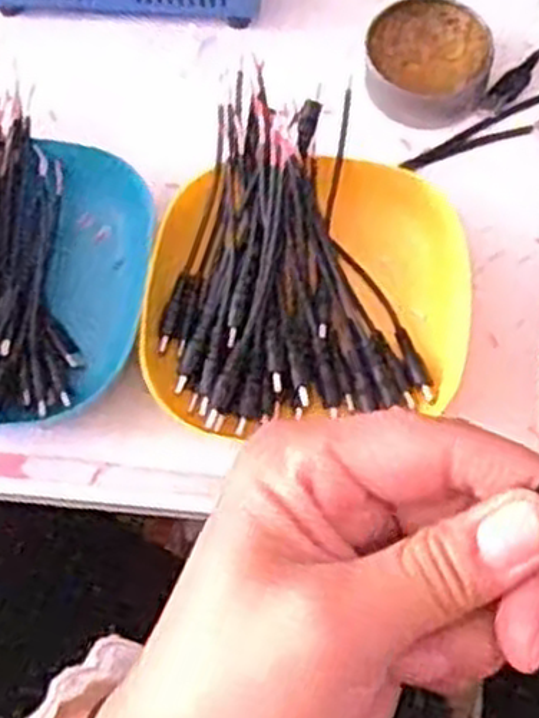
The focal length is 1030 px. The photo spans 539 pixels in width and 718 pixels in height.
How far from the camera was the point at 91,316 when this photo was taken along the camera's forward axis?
47.4cm

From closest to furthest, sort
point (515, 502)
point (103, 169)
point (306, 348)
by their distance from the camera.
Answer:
1. point (515, 502)
2. point (306, 348)
3. point (103, 169)

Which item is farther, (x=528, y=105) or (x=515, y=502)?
(x=528, y=105)

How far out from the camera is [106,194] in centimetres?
49.6

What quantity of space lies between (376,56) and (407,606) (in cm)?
34.7

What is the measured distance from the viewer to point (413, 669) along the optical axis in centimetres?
24.1

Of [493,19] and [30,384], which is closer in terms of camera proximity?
[30,384]

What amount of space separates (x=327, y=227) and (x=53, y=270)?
0.416 feet

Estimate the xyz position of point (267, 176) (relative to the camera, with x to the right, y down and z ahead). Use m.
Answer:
(-0.001, -0.082, 0.460)

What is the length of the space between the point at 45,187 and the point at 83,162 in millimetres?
24

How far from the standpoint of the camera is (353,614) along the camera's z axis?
0.748 feet

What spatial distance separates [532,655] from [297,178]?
0.277m

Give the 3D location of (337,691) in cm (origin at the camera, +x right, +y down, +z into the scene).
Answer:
(1.5, 7.4, 23.4)

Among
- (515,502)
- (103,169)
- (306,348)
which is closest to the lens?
(515,502)

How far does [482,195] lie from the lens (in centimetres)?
49.4

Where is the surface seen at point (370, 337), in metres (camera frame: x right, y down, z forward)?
(0.044, -0.010, 0.450)

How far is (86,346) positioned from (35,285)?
36 millimetres

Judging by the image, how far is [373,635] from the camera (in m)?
0.231

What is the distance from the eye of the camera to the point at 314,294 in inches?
17.79

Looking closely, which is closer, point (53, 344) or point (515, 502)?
point (515, 502)

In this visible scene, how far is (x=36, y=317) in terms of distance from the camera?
463mm

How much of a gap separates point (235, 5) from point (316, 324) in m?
0.190

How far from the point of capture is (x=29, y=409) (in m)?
0.446
